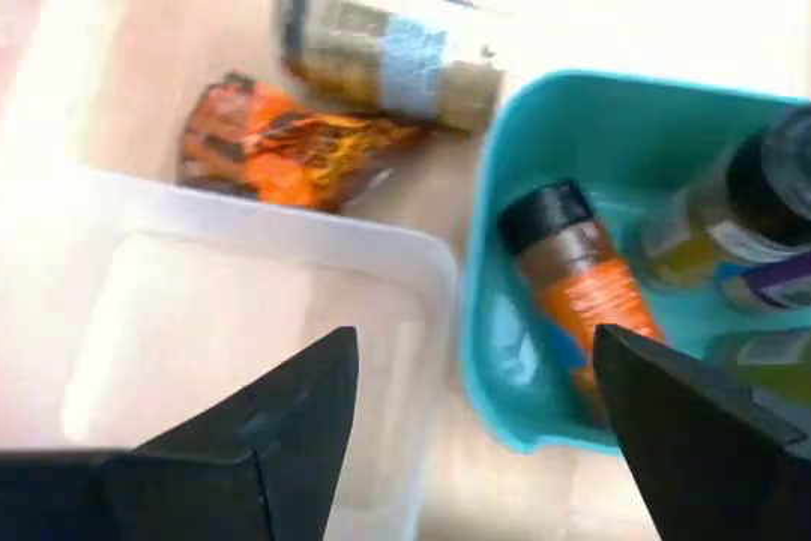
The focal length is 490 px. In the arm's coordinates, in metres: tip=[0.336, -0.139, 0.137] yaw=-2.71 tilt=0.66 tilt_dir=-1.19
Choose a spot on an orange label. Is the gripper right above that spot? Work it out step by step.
Orange label: pixel (593, 298)
Where the gripper would land: (431, 389)
Gap right in the image ≈ 0.067 m
Gap up in the image ≈ 0.036 m
Image right, in the arm's axes = (cos(yaw), sin(yaw)) = (cos(-2.71), sin(-2.71)) = (-0.908, -0.418)
Image up, in the arm's axes = (-sin(yaw), cos(yaw)) = (0.418, -0.908)
Move = gap right × image right + gap up × image up = 0.067 × (-0.908, -0.418) + 0.036 × (0.418, -0.908) = (-0.046, -0.061) m
New position = tip + move = (0.336, -0.139) + (-0.046, -0.061) = (0.290, -0.200) m
Distance to move = √((-0.046)² + (-0.061)²) = 0.076 m
Lined up (within 0.02 m)? 0.076 ≥ 0.02, so no
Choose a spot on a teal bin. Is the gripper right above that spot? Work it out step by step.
Teal bin: pixel (621, 132)
Where the gripper would land: (431, 389)
Gap right in the image ≈ 0.083 m
Gap up in the image ≈ 0.110 m
Image right, in the arm's axes = (cos(yaw), sin(yaw)) = (cos(-2.71), sin(-2.71)) = (-0.908, -0.418)
Image up, in the arm's axes = (-sin(yaw), cos(yaw)) = (0.418, -0.908)
Move = gap right × image right + gap up × image up = 0.083 × (-0.908, -0.418) + 0.110 × (0.418, -0.908) = (-0.029, -0.135) m
New position = tip + move = (0.336, -0.139) + (-0.029, -0.135) = (0.307, -0.274) m
Distance to move = √((-0.029)² + (-0.135)²) = 0.138 m
Lined up (within 0.02 m)? 0.138 ≥ 0.02, so no
